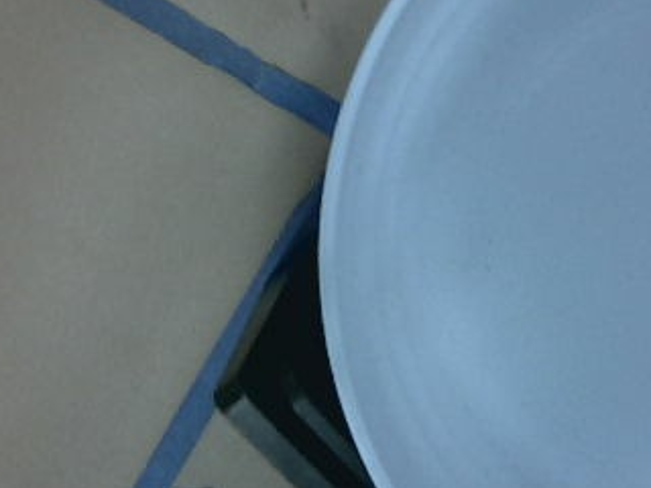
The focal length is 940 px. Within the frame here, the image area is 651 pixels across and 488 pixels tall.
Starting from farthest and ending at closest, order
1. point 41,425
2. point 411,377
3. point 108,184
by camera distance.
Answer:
1. point 41,425
2. point 108,184
3. point 411,377

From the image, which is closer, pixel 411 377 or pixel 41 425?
pixel 411 377

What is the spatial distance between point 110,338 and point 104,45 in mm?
82

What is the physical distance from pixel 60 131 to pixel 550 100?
13.0 centimetres

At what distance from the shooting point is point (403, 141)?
22.6 cm

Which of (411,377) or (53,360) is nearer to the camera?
(411,377)

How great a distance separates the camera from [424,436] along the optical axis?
0.769ft

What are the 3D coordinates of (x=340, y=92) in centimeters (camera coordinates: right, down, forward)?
(0.4, -4.0, 24.8)

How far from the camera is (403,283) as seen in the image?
0.235 meters

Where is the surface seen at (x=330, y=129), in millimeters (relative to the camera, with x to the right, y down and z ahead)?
(1, -31, 251)

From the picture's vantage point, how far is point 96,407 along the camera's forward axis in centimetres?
28.0

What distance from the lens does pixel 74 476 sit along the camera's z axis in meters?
0.288

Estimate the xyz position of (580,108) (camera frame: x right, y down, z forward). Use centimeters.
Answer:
(6.4, -3.4, 23.2)

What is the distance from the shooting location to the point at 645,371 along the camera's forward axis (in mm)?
249

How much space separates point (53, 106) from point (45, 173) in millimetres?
19

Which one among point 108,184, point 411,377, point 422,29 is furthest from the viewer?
point 108,184

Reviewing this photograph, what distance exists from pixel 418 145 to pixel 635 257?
66 mm

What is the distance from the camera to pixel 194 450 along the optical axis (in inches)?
11.10

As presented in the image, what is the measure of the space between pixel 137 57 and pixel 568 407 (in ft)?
0.485

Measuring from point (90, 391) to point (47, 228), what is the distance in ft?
0.161

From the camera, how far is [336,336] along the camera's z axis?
215mm

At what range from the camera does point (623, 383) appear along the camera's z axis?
0.251 metres
